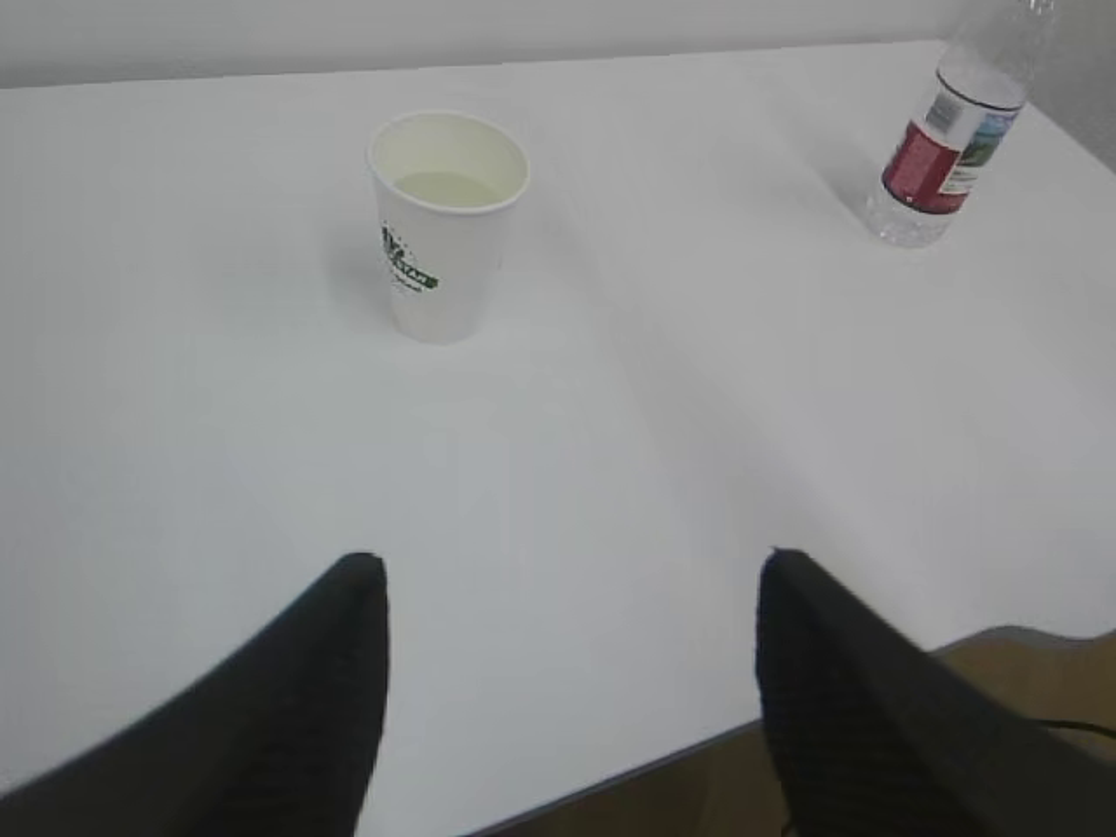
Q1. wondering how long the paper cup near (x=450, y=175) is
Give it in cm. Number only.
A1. 12.6

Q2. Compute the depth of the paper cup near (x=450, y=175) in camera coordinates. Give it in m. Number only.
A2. 0.501

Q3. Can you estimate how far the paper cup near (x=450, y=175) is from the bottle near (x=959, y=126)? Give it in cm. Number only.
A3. 35.5

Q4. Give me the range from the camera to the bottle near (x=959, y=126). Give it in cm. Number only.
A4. 59.4

